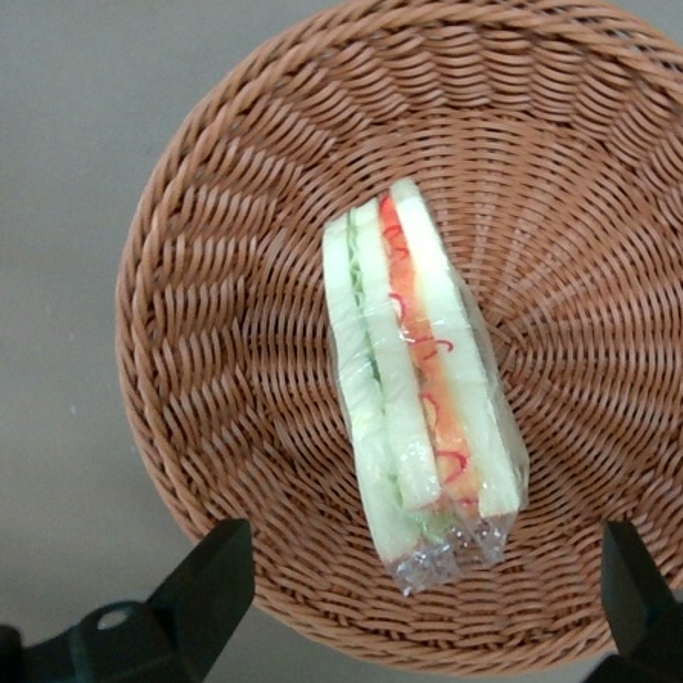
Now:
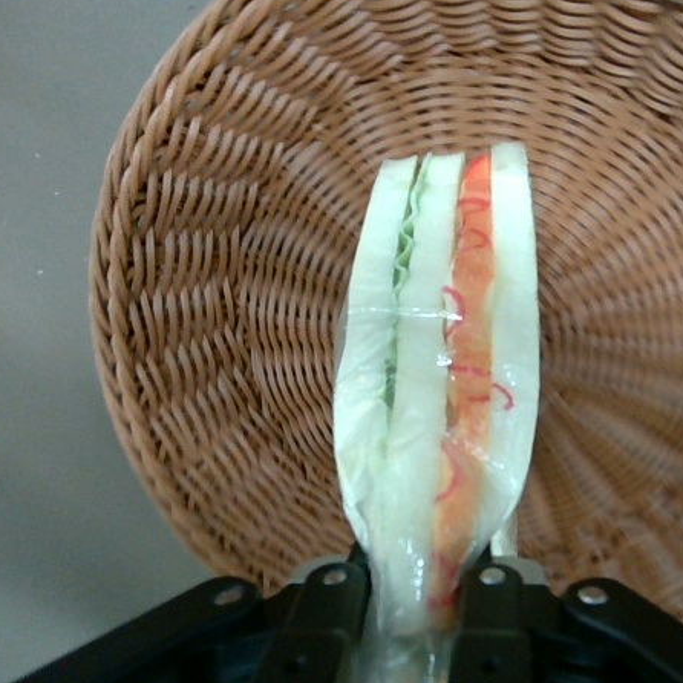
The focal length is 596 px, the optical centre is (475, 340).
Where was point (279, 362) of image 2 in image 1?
[301, 425]
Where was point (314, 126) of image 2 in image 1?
[278, 216]
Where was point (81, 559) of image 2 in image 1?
hidden
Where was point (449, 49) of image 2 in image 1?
[372, 122]
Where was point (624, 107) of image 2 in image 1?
[529, 127]
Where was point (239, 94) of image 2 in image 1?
[211, 206]
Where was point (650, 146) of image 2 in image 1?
[559, 150]
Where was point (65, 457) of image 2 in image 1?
[132, 571]
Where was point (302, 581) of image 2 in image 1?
on the gripper
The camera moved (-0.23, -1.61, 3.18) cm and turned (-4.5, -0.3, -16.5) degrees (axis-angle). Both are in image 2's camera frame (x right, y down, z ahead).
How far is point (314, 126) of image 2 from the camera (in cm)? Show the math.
In image 1: (278, 216)
Lens distortion: small
Corrected for the turn = (278, 216) rotated by (4.5, 0.3, 16.5) degrees = (328, 115)
Parallax in x = 328 - 314 = 14 px
Pixels from centre = 328 - 475 = -147 px
Depth = (focal length · move right - pixels from centre · move ahead) / parallax = (596 · (-0.23) - (-147) · 3.18) / 14 = (-137.08 - (-467.46)) / 14 = 330.38 / 14 = 23.6 cm
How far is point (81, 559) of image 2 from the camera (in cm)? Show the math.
In image 1: hidden, so can't triangulate
Depth ≈ 31.7 cm
